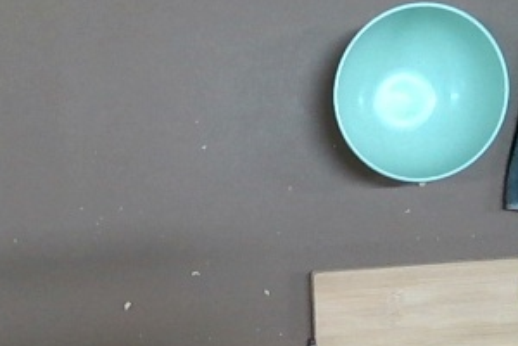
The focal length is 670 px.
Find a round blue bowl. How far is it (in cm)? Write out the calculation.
Position in the image: (423, 82)
Edge pixels: (421, 4), (421, 180)
Span in the image = 180 − 4 = 176 px
Actual span ≈ 13.4 cm
Depth = focal length × actual span ÷ span in the image = 670 × 13.4 ÷ 176 = 51.0 cm
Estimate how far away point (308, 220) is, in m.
0.58
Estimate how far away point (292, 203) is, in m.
0.57
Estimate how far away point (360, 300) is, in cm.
57.3
